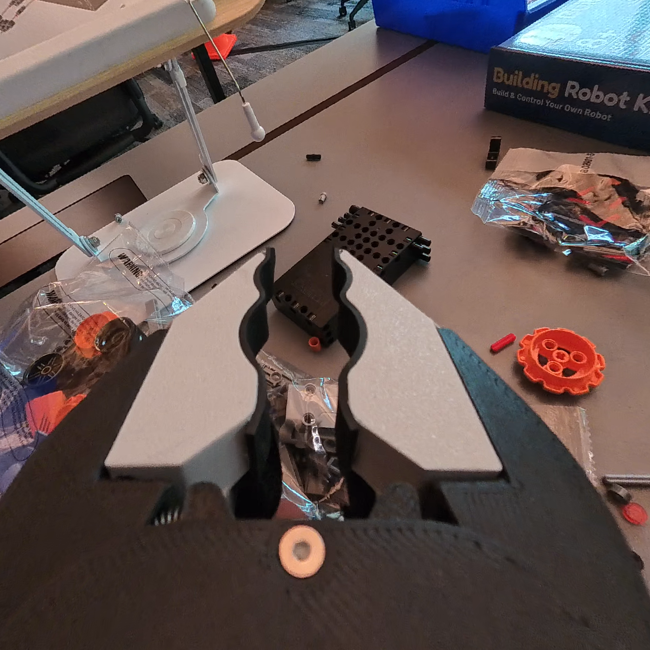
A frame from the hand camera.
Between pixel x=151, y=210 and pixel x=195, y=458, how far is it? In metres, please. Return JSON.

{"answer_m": 0.393}

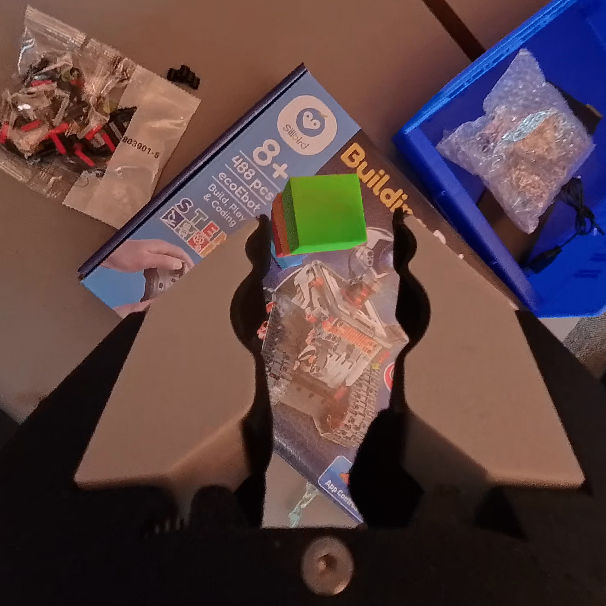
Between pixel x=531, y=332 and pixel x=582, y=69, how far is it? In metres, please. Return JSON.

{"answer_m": 0.492}

